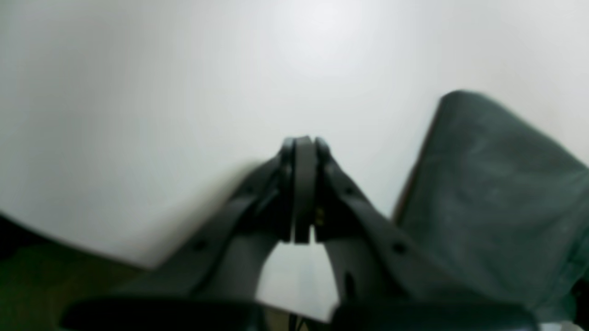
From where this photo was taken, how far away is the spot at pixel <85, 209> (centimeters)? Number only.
11.3
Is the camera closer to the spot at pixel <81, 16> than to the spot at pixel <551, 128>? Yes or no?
yes
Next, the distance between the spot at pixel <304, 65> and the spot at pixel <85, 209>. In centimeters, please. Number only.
12.6
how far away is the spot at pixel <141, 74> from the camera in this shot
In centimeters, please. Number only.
11.2
